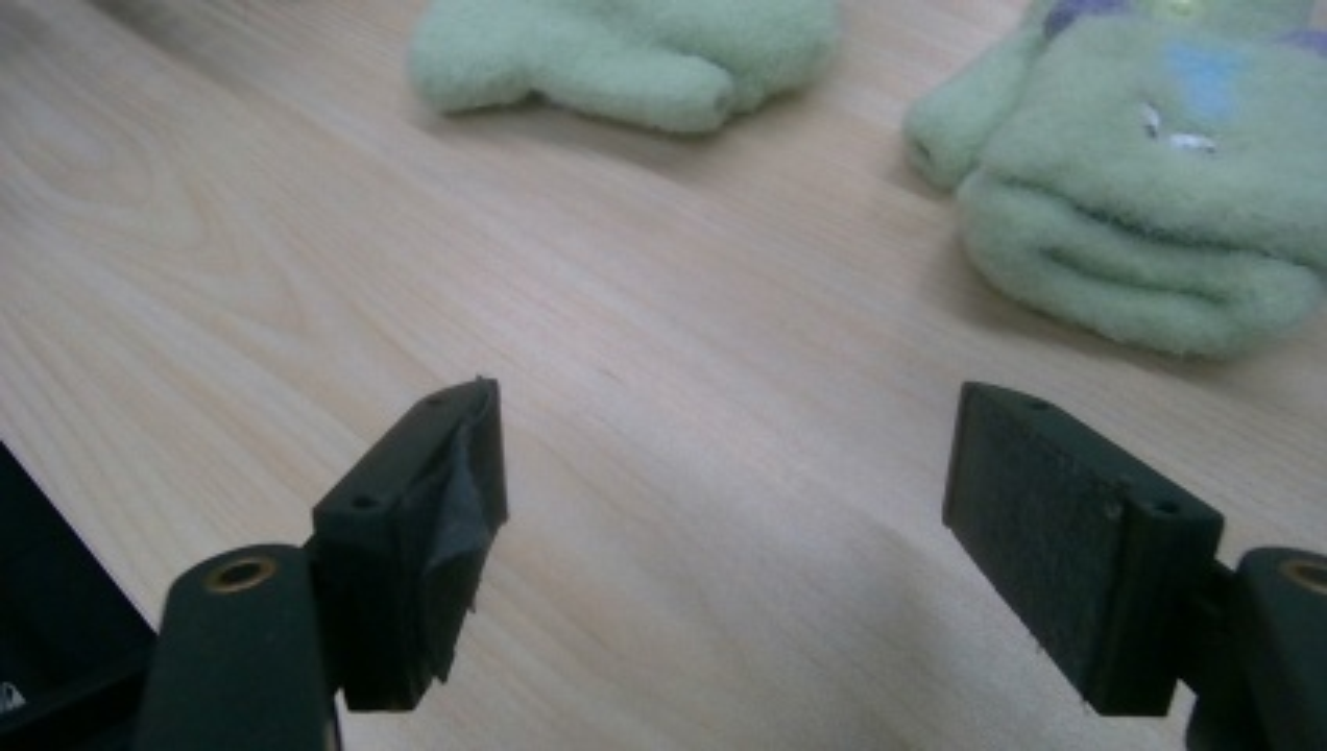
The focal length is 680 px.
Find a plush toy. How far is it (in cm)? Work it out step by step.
Position in the image: (655, 64)
Opposite edges: (411, 67), (821, 67)
Apparent size = 821 − 411 = 410 px
True size ≈ 11.6 cm
Depth = focal length × true size ÷ apparent size = 680 × 11.6 ÷ 410 = 19.2 cm
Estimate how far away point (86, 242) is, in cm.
20.4
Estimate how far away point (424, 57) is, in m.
0.20
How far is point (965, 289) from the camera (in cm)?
14.0
